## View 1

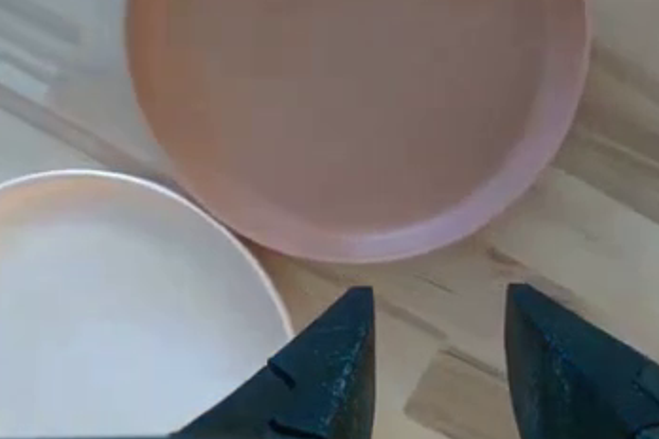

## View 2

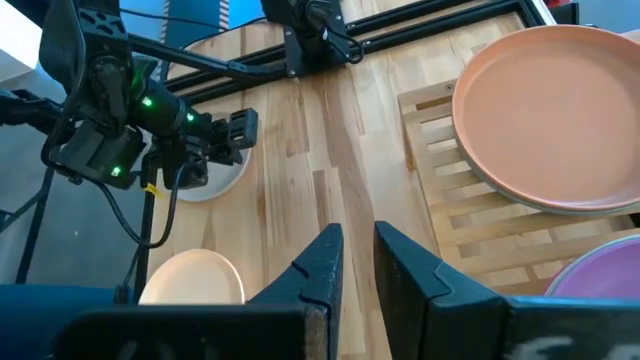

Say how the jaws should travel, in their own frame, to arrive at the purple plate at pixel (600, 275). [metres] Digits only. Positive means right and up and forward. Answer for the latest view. [0.180, -0.083, 0.089]
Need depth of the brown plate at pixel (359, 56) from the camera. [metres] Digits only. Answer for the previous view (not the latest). 0.267
